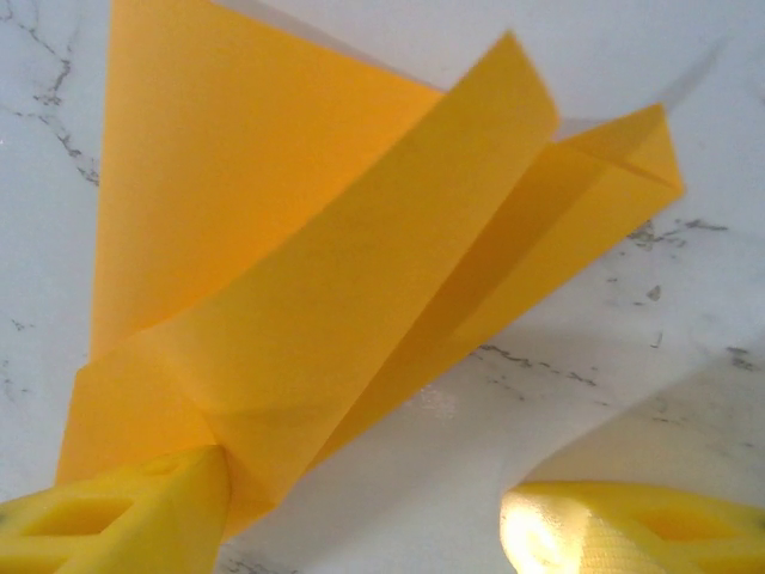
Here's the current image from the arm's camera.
In the left-right direction, the paper at column 299, row 276 is displaced from the claw by 0.013 metres left.
